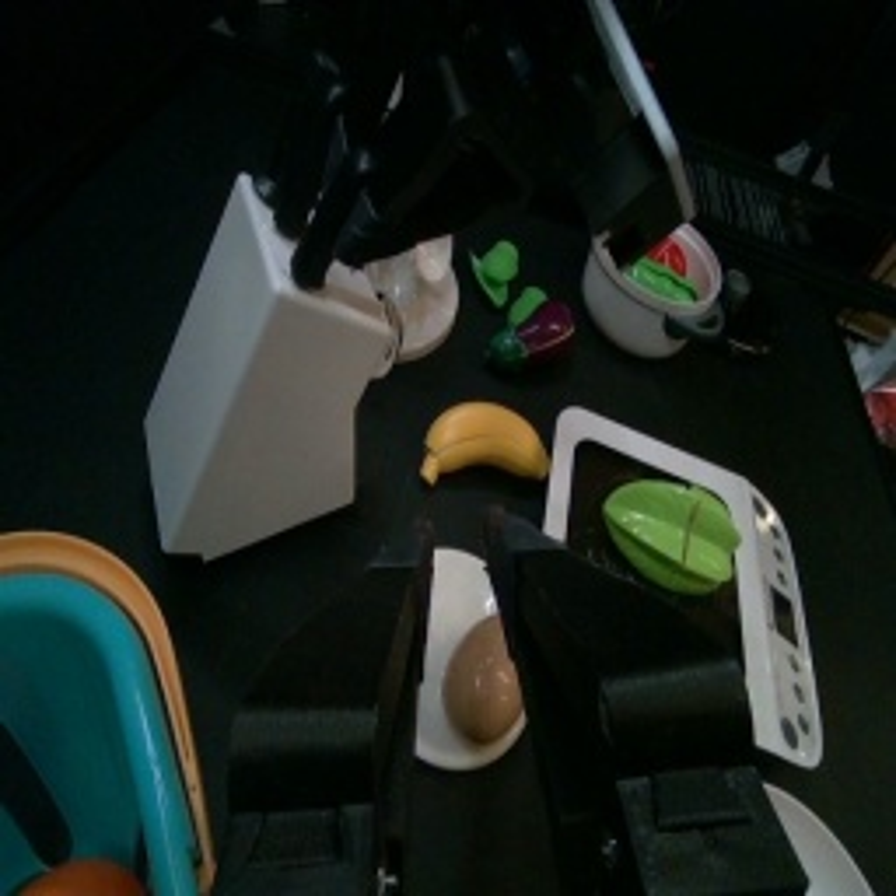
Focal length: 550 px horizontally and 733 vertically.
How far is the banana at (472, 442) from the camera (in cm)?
38.3
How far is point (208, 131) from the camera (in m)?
0.516
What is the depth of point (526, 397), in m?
0.423
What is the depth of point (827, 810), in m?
0.311
